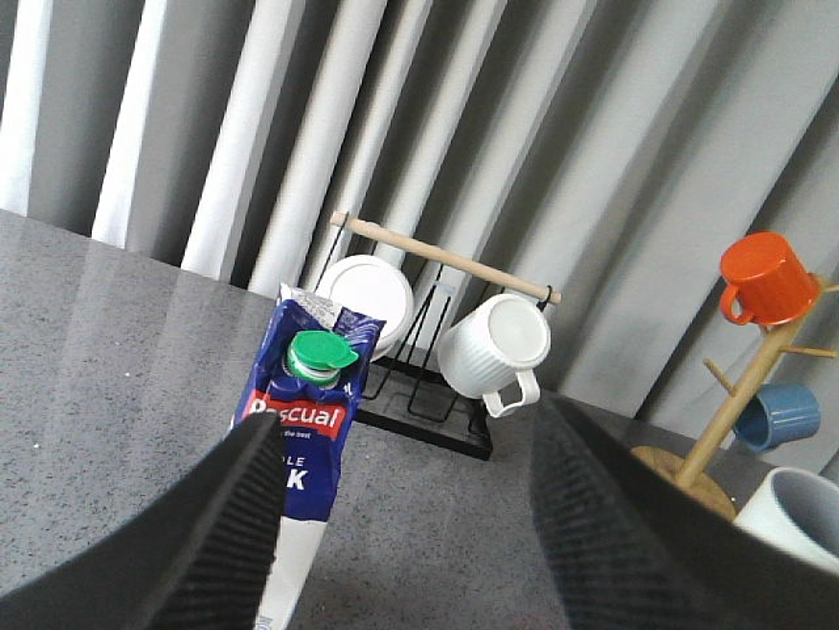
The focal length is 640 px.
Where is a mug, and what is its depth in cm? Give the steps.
Pixel: (781, 414)
Edge pixels: (765, 384), (784, 441)
Span in pixels = √((784 − 765)² + (441 − 384)²) = 60 px
Real span ≈ 6.4 cm
Depth = focal length × real span ÷ span in pixels = 640 × 6.4 ÷ 60 = 68.3 cm
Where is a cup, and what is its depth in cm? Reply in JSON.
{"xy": [493, 351], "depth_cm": 58.6}
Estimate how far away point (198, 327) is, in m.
0.675
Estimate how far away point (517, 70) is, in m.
0.730
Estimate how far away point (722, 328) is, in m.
0.845
